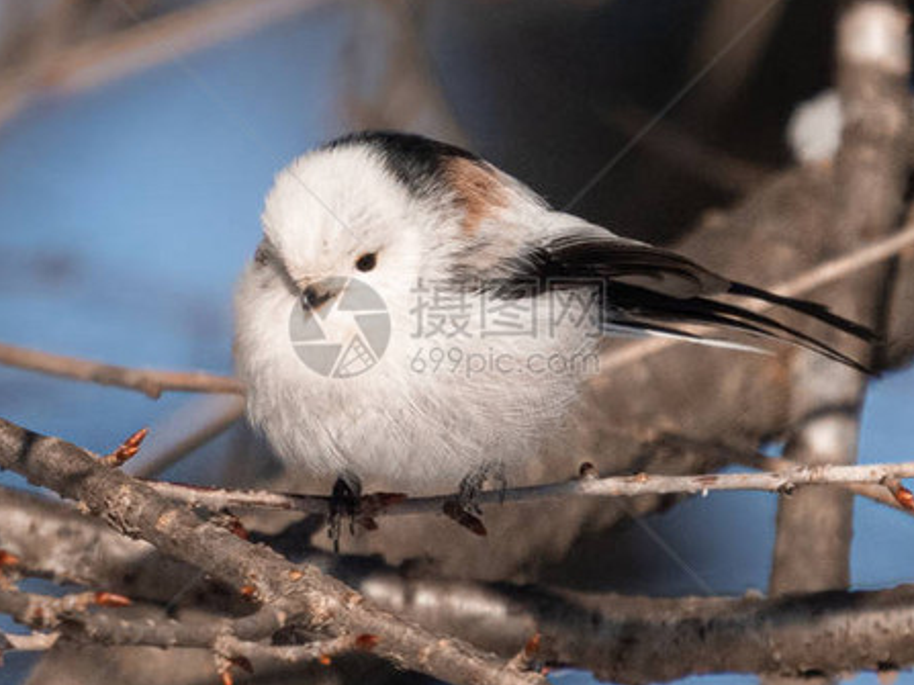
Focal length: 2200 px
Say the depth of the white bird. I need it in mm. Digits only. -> 341
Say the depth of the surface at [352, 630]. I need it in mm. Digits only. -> 271
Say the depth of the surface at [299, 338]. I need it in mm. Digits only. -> 337
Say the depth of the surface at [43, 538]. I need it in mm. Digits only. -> 385
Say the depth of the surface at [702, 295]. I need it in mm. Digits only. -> 341
